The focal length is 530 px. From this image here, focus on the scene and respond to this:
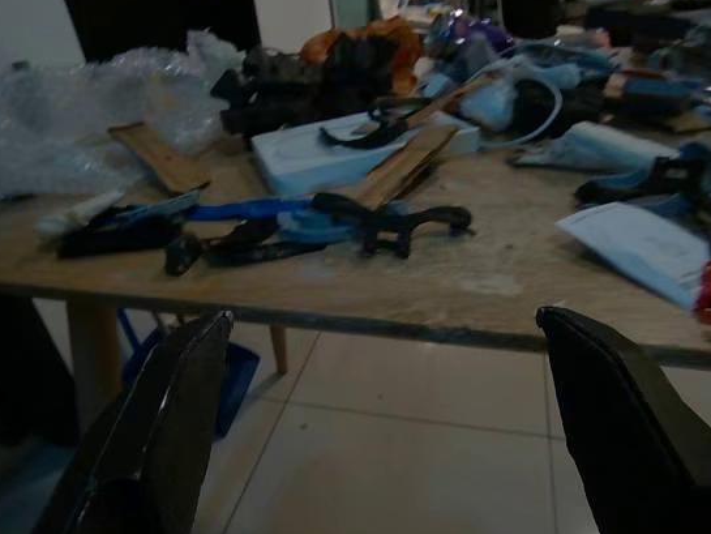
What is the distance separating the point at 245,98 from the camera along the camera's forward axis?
514 millimetres

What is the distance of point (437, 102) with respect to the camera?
482 millimetres

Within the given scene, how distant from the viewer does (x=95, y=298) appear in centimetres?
32.4

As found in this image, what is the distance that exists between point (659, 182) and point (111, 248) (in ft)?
1.190

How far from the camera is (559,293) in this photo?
10.73 inches

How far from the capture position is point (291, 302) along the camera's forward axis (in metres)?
0.285

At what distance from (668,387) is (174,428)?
0.236ft

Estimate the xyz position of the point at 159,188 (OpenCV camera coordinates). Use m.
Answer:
(-0.170, -0.068, 0.455)

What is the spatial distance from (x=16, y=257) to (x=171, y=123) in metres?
0.208

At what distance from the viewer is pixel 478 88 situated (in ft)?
1.537

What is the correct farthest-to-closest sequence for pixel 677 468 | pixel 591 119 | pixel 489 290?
1. pixel 591 119
2. pixel 489 290
3. pixel 677 468

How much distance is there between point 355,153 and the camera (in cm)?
42.9

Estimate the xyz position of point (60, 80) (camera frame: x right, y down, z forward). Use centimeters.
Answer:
(-26.8, -17.0, 46.9)

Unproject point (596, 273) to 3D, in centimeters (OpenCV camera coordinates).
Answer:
(12.9, 0.3, 28.5)

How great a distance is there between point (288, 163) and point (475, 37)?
296 millimetres

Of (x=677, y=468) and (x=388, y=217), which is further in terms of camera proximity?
(x=388, y=217)

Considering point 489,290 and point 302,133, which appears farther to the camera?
point 302,133

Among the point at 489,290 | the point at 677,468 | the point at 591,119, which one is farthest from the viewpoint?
the point at 591,119

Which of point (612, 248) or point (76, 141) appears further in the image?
point (76, 141)

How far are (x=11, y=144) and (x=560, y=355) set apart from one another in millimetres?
481

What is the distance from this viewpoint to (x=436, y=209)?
13.03 inches

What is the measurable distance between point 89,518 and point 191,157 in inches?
19.45

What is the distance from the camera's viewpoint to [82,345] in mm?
551
